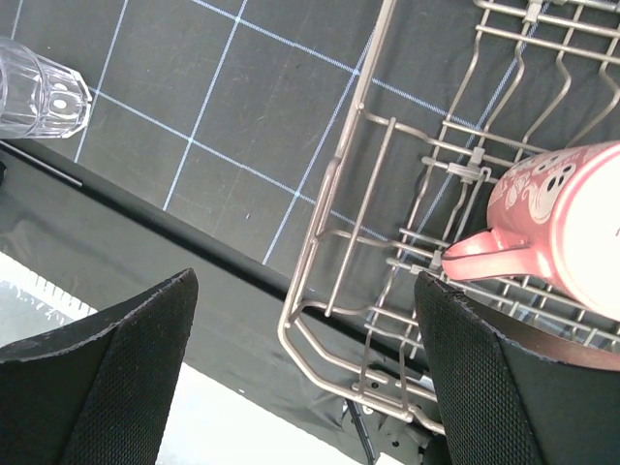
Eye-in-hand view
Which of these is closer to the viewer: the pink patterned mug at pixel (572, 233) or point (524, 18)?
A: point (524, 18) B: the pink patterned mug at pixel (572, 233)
B
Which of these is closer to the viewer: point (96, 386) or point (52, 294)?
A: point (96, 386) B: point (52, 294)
A
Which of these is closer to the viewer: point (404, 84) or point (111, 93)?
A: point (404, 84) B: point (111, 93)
A
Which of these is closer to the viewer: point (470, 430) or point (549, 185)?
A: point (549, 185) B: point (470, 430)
B
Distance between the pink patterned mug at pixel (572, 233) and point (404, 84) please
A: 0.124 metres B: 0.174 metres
B
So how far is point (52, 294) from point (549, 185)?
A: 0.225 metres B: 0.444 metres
B
